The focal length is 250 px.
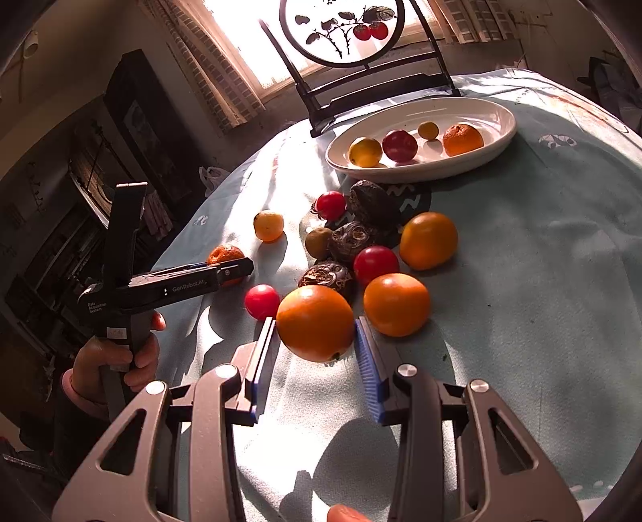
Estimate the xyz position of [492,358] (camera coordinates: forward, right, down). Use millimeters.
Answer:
(97, 90, 50)

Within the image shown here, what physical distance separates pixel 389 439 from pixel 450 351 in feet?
0.185

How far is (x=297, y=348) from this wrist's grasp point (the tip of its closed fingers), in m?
0.024

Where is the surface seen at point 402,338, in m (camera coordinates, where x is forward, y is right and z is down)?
(0.134, 0.050, 0.045)

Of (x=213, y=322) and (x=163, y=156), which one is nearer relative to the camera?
(x=213, y=322)

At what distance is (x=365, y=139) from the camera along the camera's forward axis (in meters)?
0.262

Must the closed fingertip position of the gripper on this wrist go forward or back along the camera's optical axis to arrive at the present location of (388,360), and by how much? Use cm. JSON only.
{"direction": "back", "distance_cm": 4.5}

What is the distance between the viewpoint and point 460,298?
0.131 metres

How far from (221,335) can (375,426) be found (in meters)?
0.162

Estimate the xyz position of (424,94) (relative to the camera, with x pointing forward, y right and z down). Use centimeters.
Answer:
(47.3, 26.9, -42.0)

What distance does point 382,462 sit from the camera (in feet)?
0.287

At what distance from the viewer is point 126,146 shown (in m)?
1.405

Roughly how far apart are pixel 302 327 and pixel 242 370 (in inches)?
1.29

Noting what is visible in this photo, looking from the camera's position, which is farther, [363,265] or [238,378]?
[363,265]

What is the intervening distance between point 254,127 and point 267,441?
151.8 centimetres

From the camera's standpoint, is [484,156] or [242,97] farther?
[242,97]

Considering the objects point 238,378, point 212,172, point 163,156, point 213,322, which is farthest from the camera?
point 163,156

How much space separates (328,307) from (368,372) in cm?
3.5

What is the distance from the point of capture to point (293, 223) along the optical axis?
0.957 ft

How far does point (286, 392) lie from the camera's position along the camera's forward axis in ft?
0.472

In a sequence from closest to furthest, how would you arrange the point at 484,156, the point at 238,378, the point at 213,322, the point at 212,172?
1. the point at 238,378
2. the point at 484,156
3. the point at 213,322
4. the point at 212,172

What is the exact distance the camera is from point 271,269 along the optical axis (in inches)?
9.75

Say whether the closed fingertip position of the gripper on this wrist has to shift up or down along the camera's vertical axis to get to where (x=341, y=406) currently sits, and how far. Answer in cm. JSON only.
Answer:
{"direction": "down", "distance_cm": 4.4}

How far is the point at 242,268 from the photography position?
0.244 m

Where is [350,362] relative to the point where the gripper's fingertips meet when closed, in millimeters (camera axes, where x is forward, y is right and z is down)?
(9, 18, 24)

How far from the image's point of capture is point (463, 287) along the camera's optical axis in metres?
0.134

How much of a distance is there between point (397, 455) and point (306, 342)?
0.243ft
